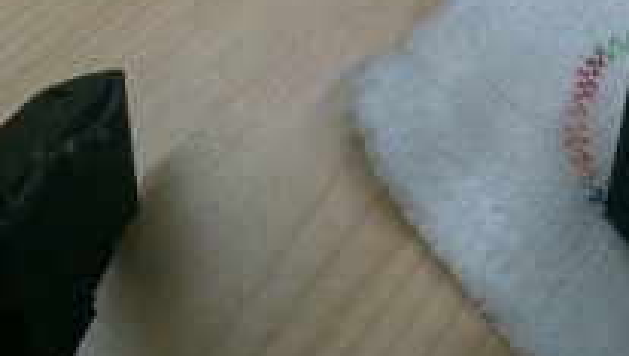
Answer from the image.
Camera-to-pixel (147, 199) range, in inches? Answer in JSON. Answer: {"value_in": 4.2}
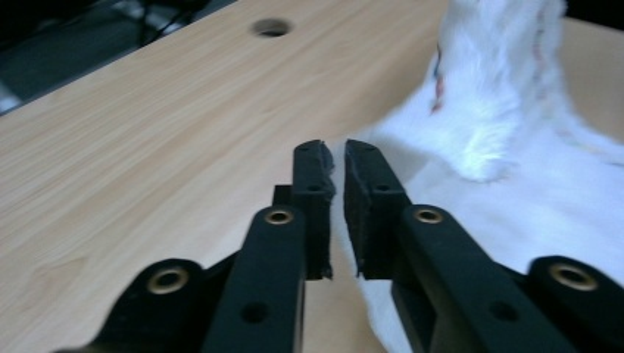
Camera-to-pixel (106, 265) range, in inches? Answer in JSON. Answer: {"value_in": 7.7}
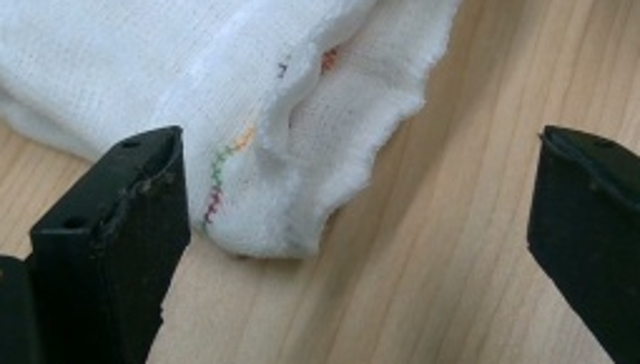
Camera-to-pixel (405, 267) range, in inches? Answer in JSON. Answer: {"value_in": 5.4}
